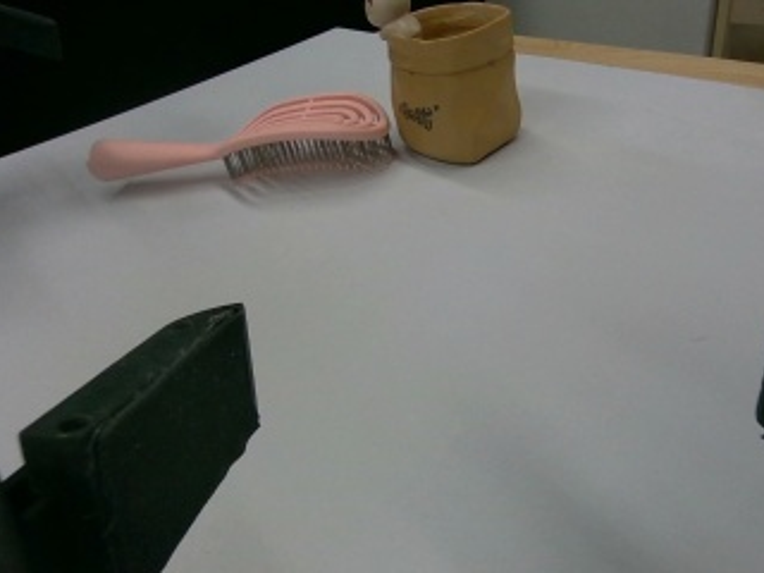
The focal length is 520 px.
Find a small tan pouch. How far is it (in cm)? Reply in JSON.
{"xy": [452, 79], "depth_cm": 29.0}
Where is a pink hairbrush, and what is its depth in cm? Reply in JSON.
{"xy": [266, 134], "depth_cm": 33.7}
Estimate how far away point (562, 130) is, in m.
0.343
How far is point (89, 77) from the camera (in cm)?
98.3
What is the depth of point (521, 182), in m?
0.301
